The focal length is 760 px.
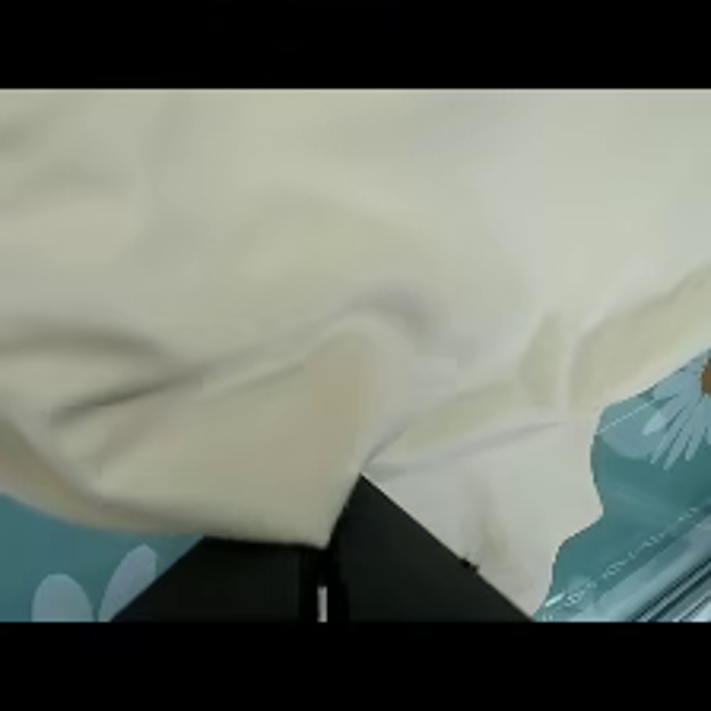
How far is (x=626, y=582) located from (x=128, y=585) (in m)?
0.324

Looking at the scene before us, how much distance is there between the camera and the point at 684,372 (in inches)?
13.62

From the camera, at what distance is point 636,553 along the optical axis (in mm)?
416

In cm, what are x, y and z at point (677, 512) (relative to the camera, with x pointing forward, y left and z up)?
(42.4, -19.3, -8.1)

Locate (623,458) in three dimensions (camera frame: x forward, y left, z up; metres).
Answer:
(0.351, -0.134, -0.042)

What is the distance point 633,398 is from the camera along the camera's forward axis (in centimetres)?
32.6

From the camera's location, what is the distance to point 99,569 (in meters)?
0.190

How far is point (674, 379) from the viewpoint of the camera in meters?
0.344

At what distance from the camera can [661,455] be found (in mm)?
376

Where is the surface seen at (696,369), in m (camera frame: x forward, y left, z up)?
(0.353, -0.169, -0.001)

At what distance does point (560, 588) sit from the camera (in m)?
0.374

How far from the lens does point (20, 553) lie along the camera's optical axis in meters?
0.174

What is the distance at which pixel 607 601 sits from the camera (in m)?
0.421
